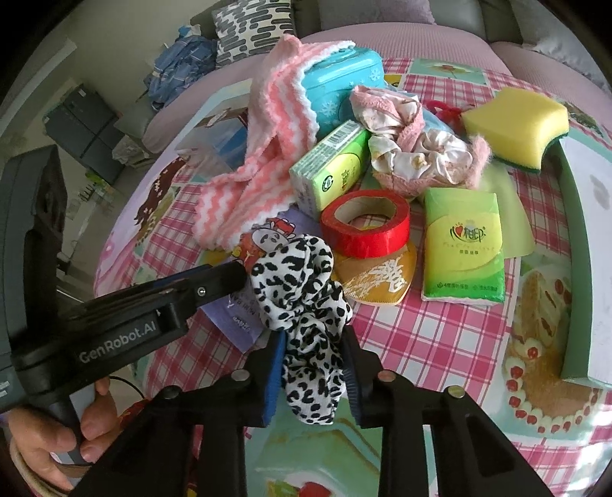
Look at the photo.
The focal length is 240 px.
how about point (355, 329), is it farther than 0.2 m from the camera no
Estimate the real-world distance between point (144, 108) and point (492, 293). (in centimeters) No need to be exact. 145 cm
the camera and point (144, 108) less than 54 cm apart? no
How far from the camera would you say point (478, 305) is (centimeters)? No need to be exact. 11 cm
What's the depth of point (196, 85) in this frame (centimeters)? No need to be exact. 68 cm
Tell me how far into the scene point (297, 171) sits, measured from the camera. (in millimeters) 130 mm
